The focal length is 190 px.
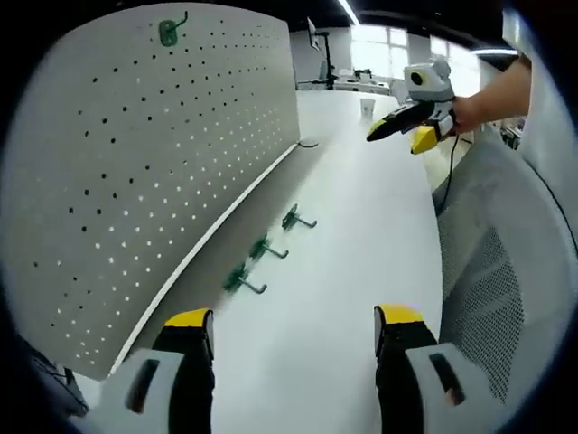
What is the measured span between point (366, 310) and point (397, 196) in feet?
0.740

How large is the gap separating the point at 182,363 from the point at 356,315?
0.181 metres

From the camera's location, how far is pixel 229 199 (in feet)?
1.055

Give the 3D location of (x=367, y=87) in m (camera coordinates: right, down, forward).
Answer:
(1.335, -2.388, 2.591)

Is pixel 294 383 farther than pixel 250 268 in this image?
No

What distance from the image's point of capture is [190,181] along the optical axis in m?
0.234

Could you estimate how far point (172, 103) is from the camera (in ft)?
0.542

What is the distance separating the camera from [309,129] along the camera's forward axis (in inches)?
24.02

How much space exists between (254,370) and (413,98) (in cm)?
44.6

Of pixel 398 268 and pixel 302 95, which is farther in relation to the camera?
pixel 302 95

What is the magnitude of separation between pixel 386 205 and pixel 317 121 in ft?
1.755

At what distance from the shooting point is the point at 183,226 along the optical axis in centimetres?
24.0

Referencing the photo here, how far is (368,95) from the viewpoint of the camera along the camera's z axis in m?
1.272

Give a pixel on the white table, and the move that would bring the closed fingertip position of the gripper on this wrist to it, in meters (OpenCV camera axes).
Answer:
(352, 262), offset (0.080, 0.002, 0.108)

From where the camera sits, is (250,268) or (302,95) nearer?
(250,268)

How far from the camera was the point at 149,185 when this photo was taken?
176mm

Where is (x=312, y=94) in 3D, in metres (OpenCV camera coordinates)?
(0.174, -1.064, 1.341)

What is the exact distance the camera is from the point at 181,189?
0.223 metres
